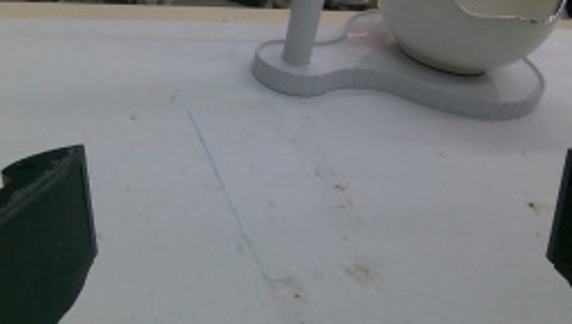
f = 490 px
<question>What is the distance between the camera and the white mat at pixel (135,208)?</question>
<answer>Approx. 22 centimeters</answer>
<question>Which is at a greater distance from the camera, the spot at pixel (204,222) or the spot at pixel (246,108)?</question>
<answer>The spot at pixel (246,108)</answer>
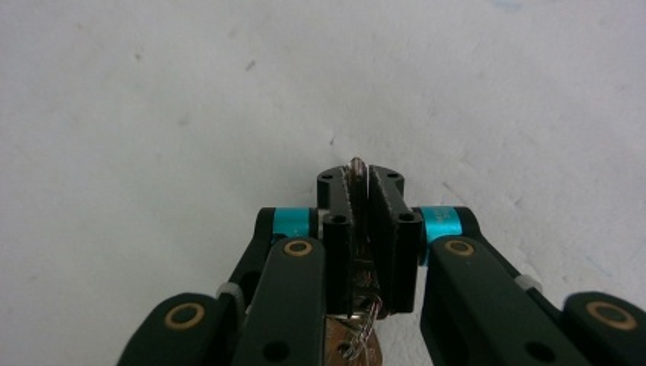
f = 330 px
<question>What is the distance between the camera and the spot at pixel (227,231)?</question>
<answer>Approx. 12 centimeters</answer>
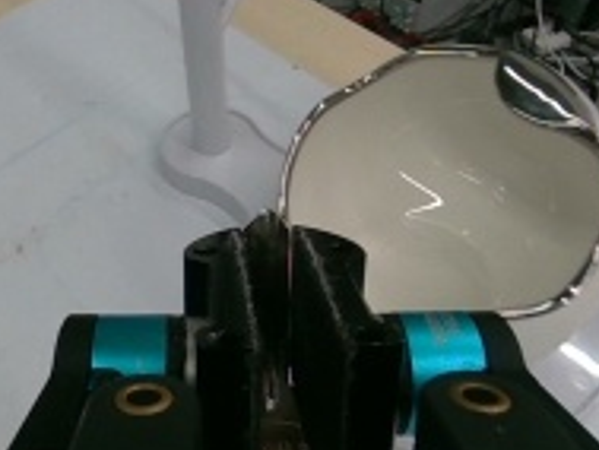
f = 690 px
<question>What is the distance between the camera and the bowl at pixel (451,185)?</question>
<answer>Approx. 34 centimeters</answer>
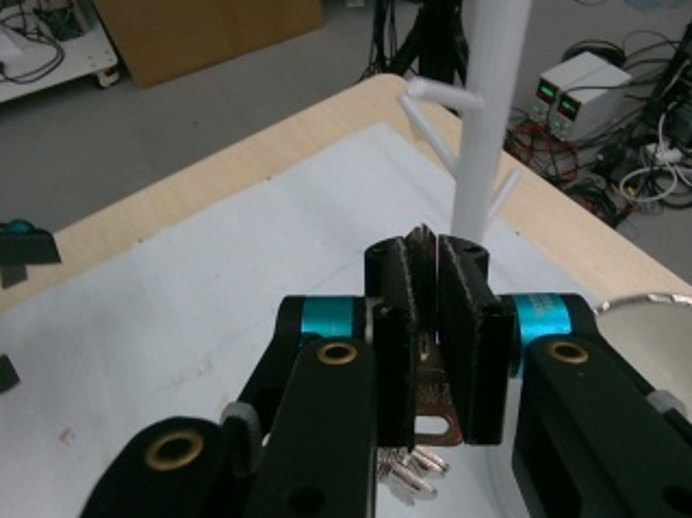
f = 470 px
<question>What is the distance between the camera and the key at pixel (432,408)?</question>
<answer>Approx. 10 centimeters</answer>
